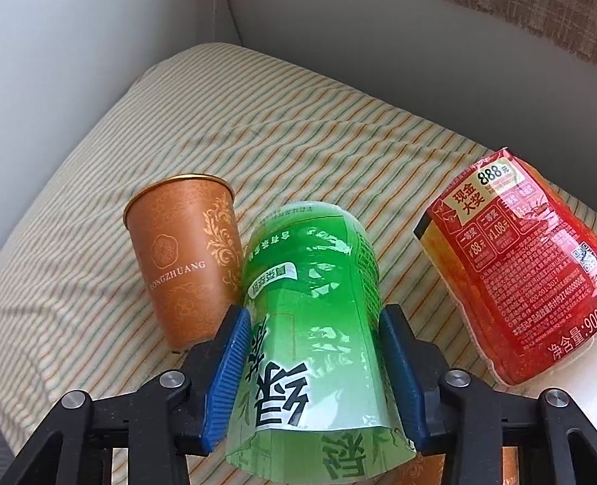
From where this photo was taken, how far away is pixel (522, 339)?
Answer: It's about 11 cm away.
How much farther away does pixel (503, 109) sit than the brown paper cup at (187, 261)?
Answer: My estimate is 12 cm.
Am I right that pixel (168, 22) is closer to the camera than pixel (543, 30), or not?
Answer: No
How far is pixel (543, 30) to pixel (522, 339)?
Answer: They're about 25 cm apart.
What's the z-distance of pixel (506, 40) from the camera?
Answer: 22 cm from the camera.
